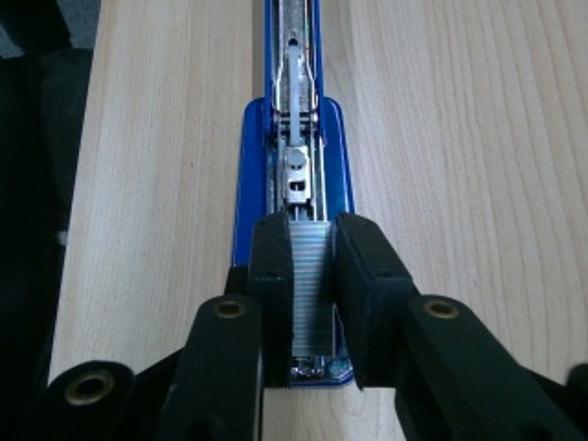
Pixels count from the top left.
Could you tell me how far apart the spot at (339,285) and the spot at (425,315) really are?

~2.9 centimetres

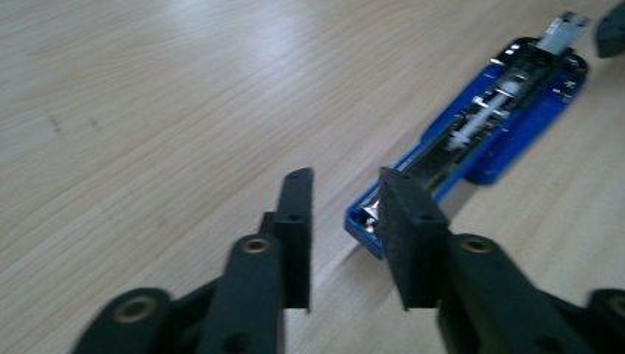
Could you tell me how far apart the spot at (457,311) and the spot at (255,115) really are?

~18.1 centimetres

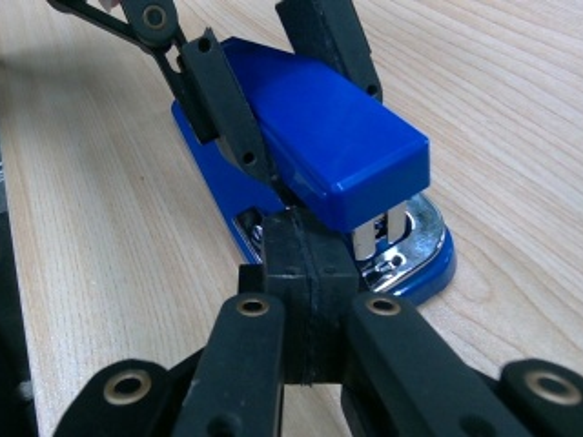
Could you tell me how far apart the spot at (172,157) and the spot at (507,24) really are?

~17.8 centimetres

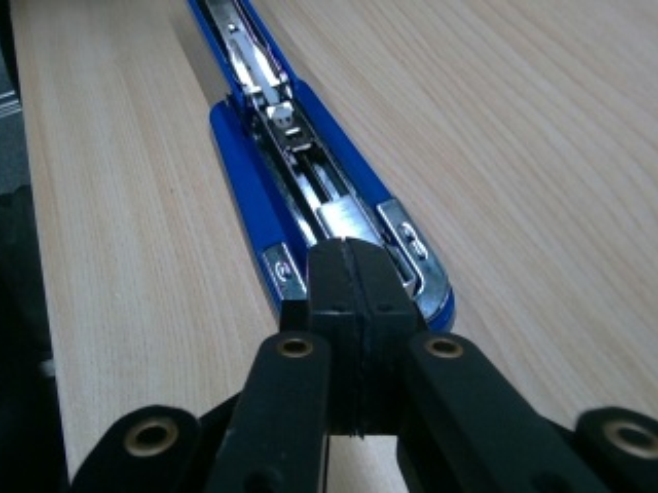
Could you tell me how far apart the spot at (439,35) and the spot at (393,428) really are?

~21.7 centimetres

